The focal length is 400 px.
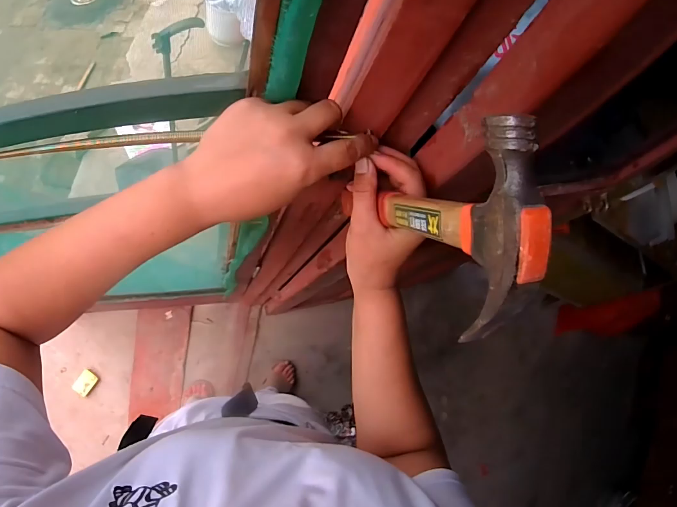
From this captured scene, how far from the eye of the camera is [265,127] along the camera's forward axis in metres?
0.243

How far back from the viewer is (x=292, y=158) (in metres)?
0.245

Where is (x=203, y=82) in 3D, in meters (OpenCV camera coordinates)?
(-0.098, -0.133, 0.270)

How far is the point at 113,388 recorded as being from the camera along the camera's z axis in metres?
1.261

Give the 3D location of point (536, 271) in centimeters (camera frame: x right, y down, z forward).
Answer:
(8.5, 0.7, 15.3)

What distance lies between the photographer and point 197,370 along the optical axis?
4.555 ft

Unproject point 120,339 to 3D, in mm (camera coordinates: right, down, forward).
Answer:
(-819, 340, 1321)

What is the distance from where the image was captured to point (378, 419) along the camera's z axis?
363 mm

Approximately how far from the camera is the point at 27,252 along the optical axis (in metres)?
0.217

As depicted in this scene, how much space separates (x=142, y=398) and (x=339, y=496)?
4.299 feet

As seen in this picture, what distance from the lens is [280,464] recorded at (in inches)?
9.48

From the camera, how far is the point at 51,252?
22.0 cm

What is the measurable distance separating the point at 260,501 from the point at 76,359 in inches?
56.84

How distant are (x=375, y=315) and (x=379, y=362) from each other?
0.155 ft

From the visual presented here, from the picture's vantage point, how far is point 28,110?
0.220 metres
